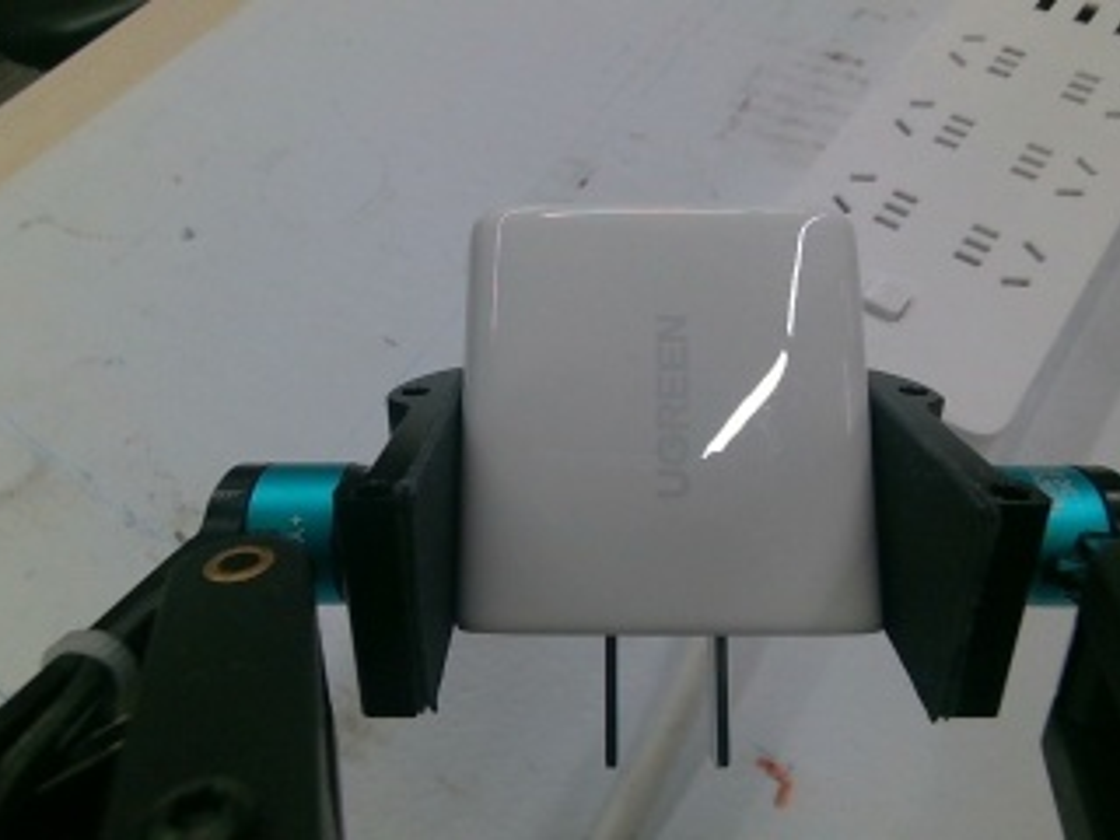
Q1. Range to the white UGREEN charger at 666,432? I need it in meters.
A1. 0.095

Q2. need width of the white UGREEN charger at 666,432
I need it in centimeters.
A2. 5.0

